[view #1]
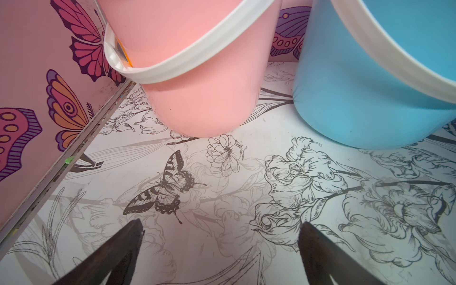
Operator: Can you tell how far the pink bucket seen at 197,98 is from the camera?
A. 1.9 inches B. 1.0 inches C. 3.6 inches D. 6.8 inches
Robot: D. 6.8 inches
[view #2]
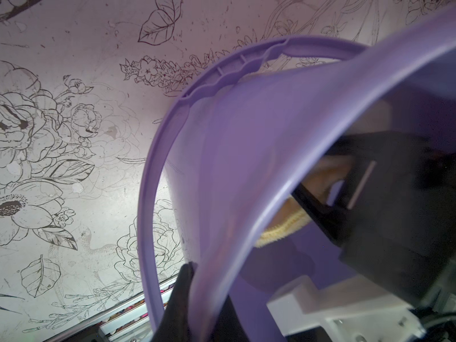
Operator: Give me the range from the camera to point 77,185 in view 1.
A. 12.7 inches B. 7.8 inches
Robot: B. 7.8 inches
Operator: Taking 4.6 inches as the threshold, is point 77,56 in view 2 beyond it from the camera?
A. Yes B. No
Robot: A. Yes
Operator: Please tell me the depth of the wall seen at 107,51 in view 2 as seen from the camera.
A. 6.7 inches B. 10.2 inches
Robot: A. 6.7 inches
